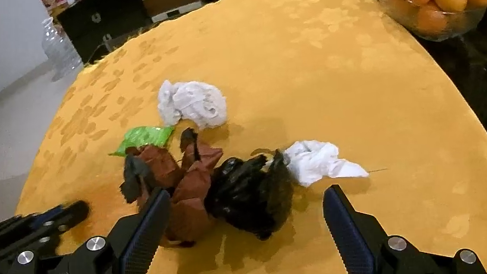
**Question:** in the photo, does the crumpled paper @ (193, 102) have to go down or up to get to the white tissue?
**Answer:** down

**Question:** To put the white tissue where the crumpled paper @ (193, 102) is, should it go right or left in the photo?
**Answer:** left

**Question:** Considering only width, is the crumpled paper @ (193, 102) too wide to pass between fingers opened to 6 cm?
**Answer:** Nope

